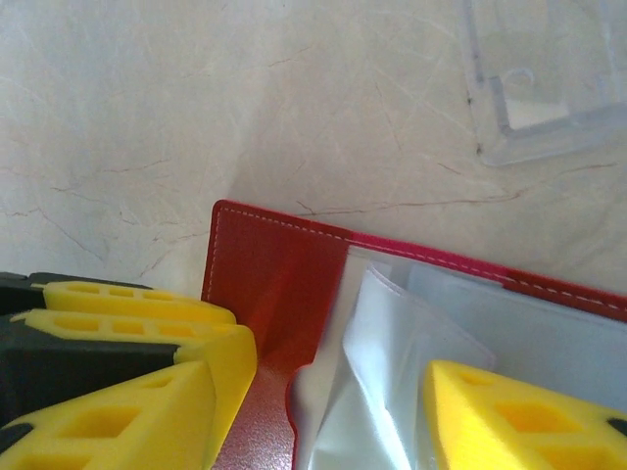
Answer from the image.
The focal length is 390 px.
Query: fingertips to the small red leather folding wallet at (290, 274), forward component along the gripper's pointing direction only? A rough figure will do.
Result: Close to 0.04 meters.
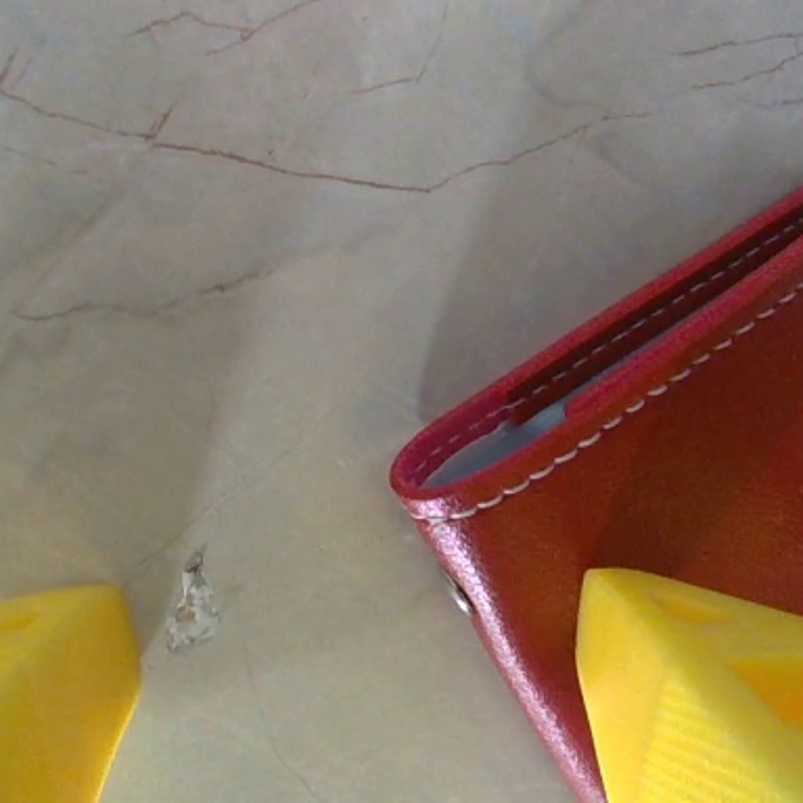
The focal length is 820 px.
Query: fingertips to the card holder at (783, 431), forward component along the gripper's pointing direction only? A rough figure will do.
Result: Close to 0.01 meters.
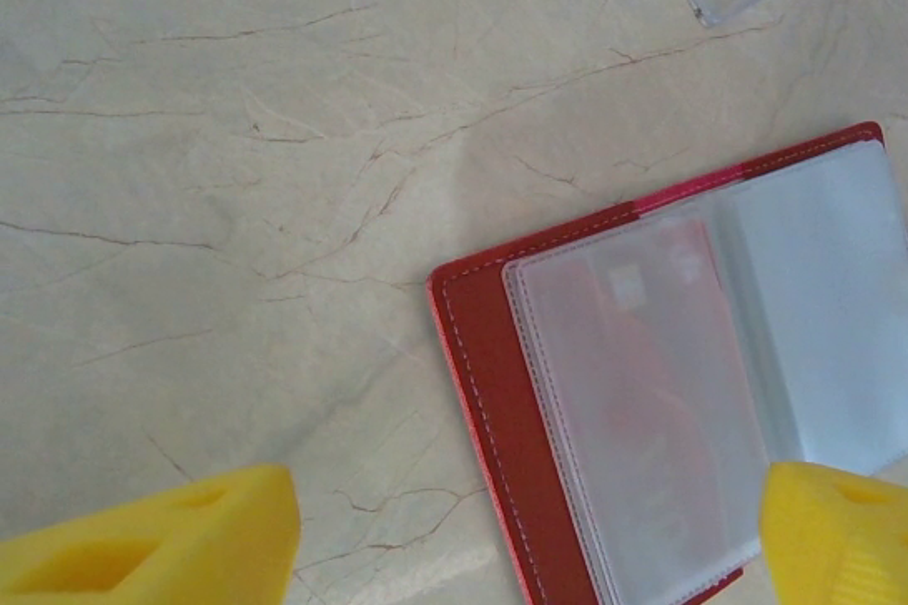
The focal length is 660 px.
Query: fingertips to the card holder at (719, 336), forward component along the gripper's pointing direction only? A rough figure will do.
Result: Close to 0.07 meters.
